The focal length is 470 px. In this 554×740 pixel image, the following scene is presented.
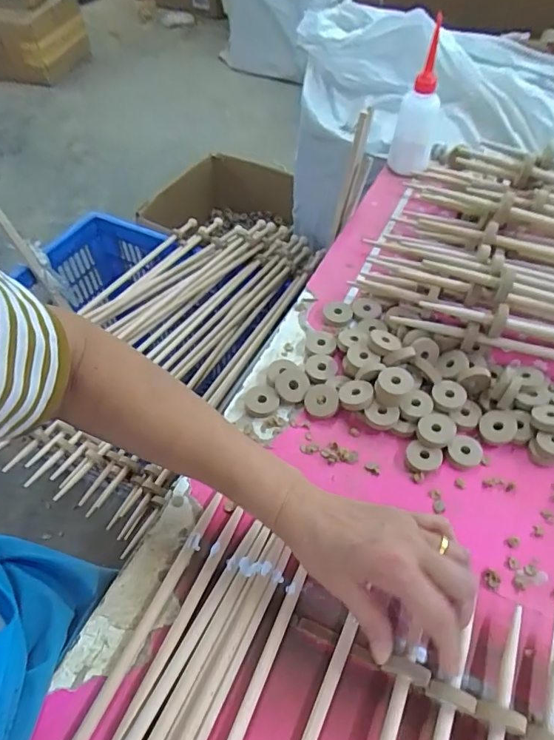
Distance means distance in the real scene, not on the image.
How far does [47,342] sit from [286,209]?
1256mm

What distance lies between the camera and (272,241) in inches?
41.77

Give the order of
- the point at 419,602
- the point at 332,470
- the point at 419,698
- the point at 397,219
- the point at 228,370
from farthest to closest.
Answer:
the point at 228,370 > the point at 397,219 > the point at 332,470 > the point at 419,698 > the point at 419,602

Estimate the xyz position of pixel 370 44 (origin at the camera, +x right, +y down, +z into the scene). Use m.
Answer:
(0.152, -0.485, 0.855)

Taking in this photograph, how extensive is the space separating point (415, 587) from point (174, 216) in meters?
1.579

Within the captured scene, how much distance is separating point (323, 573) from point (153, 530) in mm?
169

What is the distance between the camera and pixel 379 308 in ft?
1.891

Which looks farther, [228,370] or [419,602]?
[228,370]

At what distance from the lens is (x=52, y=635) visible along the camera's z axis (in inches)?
13.63

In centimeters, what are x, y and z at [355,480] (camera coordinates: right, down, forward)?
(7.7, 11.2, 43.5)

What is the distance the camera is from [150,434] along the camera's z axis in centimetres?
34.7

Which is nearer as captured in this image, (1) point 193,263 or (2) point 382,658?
(2) point 382,658

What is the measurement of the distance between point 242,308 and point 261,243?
15.5 centimetres

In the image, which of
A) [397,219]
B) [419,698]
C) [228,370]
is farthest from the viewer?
[228,370]

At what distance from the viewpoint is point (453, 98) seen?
815 mm

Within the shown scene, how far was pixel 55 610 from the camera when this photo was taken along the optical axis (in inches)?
14.35

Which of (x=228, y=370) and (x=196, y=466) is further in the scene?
(x=228, y=370)

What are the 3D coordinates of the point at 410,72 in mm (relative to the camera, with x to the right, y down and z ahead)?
(223, -457, 872)

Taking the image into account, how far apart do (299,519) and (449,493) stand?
18.0 centimetres

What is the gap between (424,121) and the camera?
2.327 ft

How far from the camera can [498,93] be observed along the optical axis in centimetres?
80.3

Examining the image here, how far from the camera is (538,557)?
1.242ft

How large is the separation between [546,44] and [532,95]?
11.1cm
